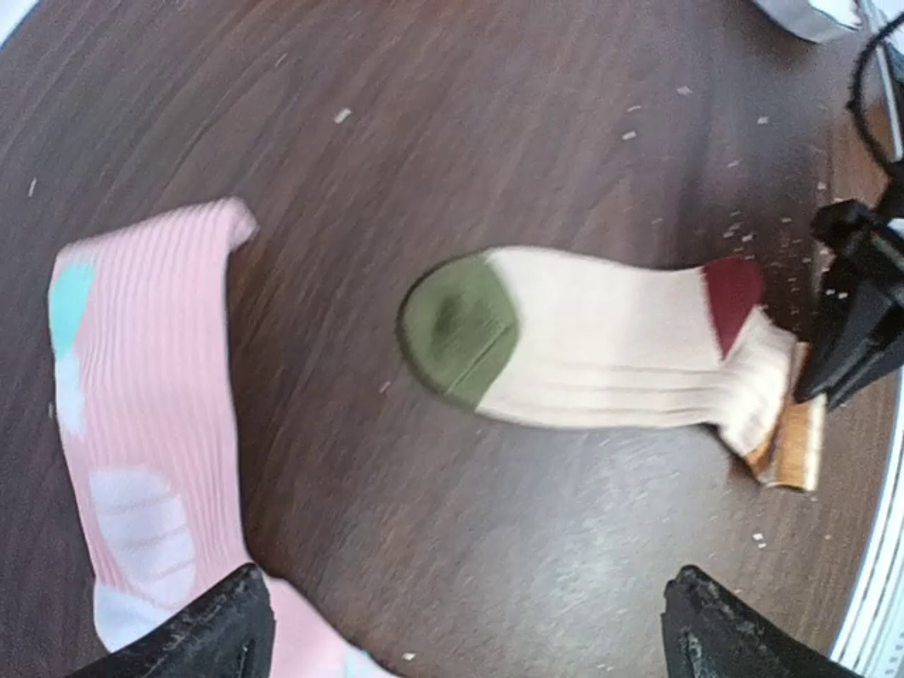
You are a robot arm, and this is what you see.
Input: For the beige knitted sock at (531, 335) to end up at the pink sock at (146, 415), does it shift right or left?
Output: left
Input: moving the gripper 3 centimetres forward: do the fingertips end up past the pink sock at (146, 415)?
Output: no
